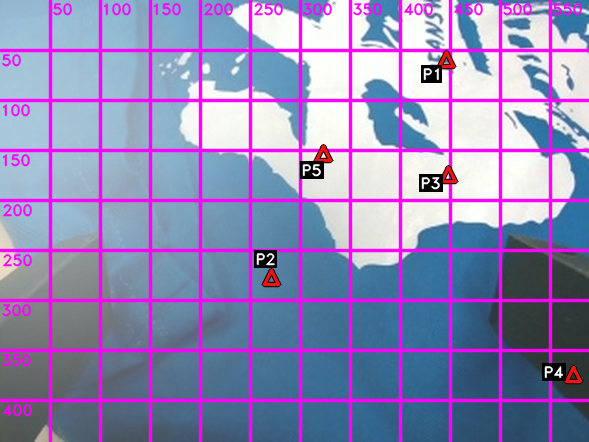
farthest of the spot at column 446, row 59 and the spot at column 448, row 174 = The spot at column 446, row 59
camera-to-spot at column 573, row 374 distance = 0.072 meters
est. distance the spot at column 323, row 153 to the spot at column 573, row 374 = 0.067 meters
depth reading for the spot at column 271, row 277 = 0.088 meters
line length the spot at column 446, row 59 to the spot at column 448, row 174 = 0.047 meters
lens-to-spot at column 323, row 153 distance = 0.103 meters
